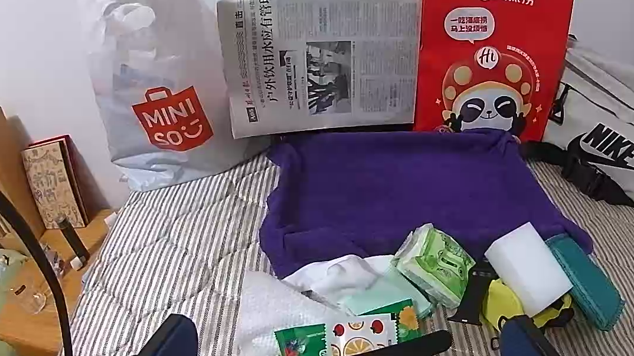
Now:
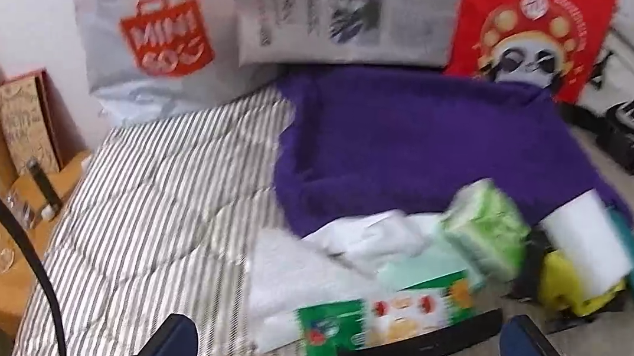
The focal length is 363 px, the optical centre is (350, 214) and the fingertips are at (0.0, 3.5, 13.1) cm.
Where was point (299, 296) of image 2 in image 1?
[277, 321]
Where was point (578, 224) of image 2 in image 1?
[512, 254]
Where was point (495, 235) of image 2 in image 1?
[438, 269]
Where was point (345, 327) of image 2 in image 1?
[312, 345]
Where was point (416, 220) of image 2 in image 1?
[371, 260]
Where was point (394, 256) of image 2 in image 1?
[351, 289]
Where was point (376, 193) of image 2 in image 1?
[345, 241]
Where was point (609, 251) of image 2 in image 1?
[546, 274]
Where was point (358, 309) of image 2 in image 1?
[322, 331]
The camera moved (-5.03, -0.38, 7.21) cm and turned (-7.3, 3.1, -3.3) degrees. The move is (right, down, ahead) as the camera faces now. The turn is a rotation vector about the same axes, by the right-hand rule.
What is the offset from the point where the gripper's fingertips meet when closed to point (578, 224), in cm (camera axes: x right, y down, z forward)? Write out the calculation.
In image 1: (512, 254)
Lens distortion: too large to triangulate
Depth by eye ≈ 25.0 cm
Right of the camera ≈ 18.3 cm
Down from the camera ≈ 0.8 cm
Offset = (right, down, depth) - fingertips = (18.3, 0.8, 25.0) - (0.0, 3.5, 13.1) = (18.3, -2.7, 11.9) cm
Would closing now pinch that exact spot? no
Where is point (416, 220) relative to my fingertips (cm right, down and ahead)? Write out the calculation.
In image 1: (371, 260)
Lens distortion: small
Without the rotation = (371, 260) rotated by (7.3, -3.1, 3.3) degrees = (350, 214)
Parallax in x = 350 - 416 = -66 px
Pixels from centre = 350 - 350 = 0 px
Depth = (focal length × move right - pixels from centre × move ahead) / parallax = (363 × (-5.03) - 0 × 7.21) / (-66) = (-1825.89 - 0) / (-66) = -1825.89 / (-66) = 27.7 cm
Right of the camera = (x - centre x) × depth / focal length = (416 - 350) × 27.7 / 363 = 5.0 cm
Down from the camera = (y - centre y) × depth / focal length = (220 - 214) × 27.7 / 363 = 0.5 cm
Offset = (right, down, depth) - fingertips = (5.0, 0.5, 27.7) - (0.0, 3.5, 13.1) = (5.0, -3.0, 14.6) cm
Would closing now pinch that exact spot? no
